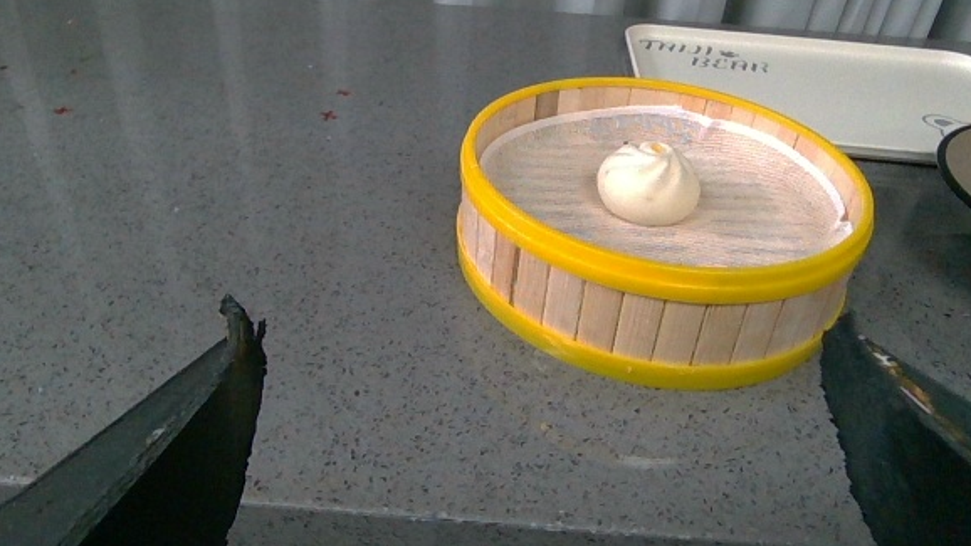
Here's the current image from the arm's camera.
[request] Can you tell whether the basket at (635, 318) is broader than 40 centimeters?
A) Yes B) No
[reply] B
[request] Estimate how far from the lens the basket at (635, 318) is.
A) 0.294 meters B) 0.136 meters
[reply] A
